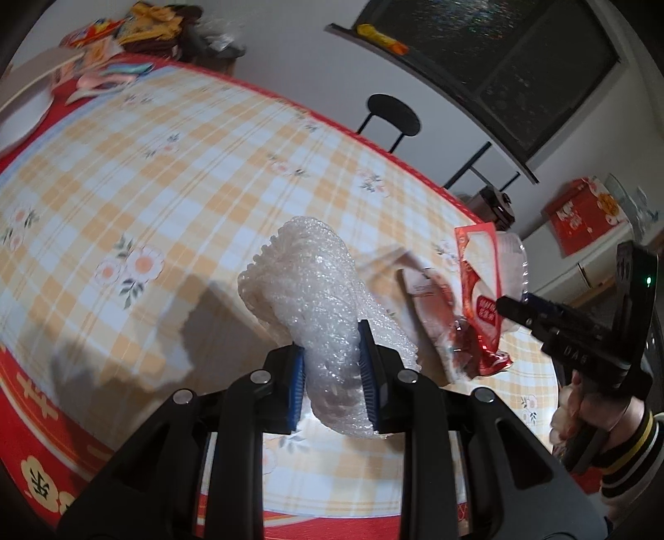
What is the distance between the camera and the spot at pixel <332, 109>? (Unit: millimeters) 1127 millimeters
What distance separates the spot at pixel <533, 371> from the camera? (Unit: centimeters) 37.1 centimeters
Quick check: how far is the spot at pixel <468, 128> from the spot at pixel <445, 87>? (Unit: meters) 0.275 meters
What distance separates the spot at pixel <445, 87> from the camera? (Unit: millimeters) 968 millimeters
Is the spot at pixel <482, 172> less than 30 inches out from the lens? no
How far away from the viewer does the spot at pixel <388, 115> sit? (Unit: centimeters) 89.4 centimeters
